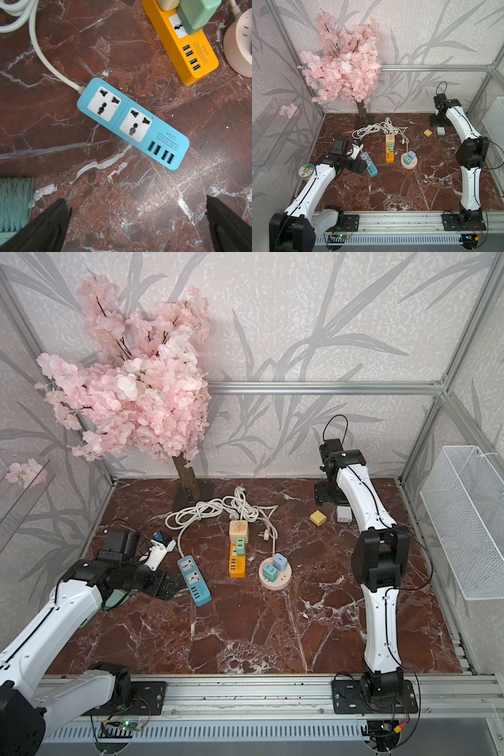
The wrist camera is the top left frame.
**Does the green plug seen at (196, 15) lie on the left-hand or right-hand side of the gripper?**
Easy: right.

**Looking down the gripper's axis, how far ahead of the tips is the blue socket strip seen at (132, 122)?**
Around 10.9 cm forward.

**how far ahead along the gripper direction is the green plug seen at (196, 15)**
About 16.0 cm along the axis.

